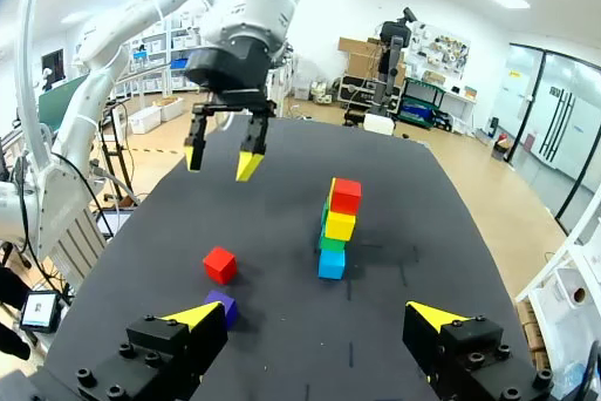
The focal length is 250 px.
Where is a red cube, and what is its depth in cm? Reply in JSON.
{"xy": [220, 262], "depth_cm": 27.8}
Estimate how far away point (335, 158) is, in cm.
59.3
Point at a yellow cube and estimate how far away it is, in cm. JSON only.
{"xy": [341, 224], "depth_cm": 28.8}
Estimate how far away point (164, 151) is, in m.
1.964
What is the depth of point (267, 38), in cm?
25.9
